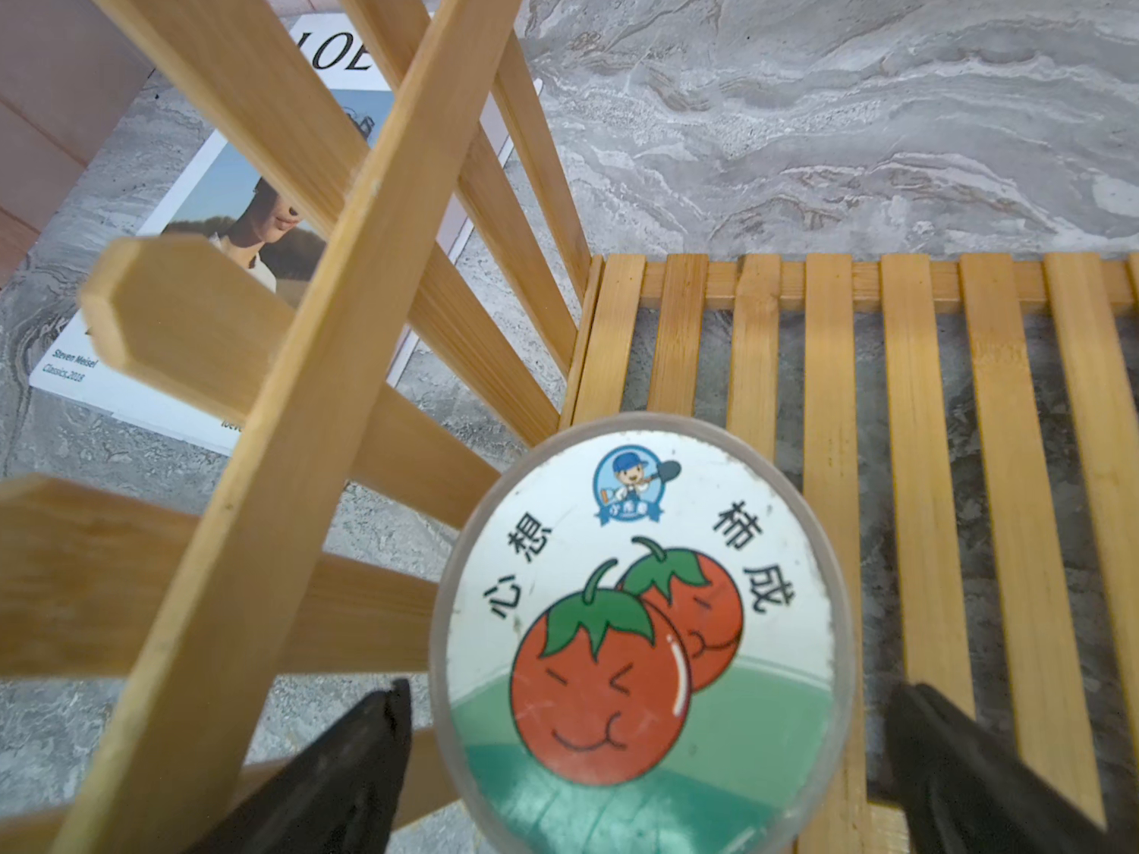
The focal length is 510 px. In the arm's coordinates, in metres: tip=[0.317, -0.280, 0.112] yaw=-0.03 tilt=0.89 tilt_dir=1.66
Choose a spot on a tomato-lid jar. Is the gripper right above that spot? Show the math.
Tomato-lid jar: pixel (639, 613)
Where the gripper would land: (645, 697)
Error right in the picture ≈ 0.001 m
Error up in the picture ≈ 0.013 m
Picture right, in the arm's axes = (cos(yaw), sin(yaw)) = (cos(-0.03), sin(-0.03)) = (1.000, -0.030)
Picture up, in the arm's axes = (-sin(yaw), cos(yaw)) = (0.030, 1.000)
Move = error right × picture right + error up × picture up = 0.001 × (1.000, -0.030) + 0.013 × (0.030, 1.000) = (0.001, 0.013) m
New position = tip + move = (0.317, -0.280) + (0.001, 0.013) = (0.318, -0.267) m
Distance to move = √(0.001² + 0.013²) = 0.013 m
Lined up (within 0.02 m)? 0.013 < 0.02, so yes
